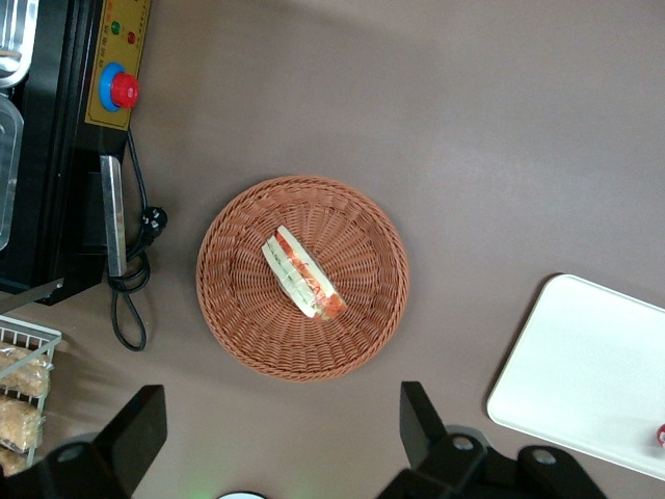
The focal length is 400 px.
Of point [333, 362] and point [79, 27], point [333, 362] is lower.
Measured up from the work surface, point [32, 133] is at 5.8in.
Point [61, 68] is 5.8in above the work surface.
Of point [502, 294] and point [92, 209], point [92, 209] is higher.
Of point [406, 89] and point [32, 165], point [32, 165] is higher.
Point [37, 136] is 5.8in above the work surface.
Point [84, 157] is 4.1in above the work surface.
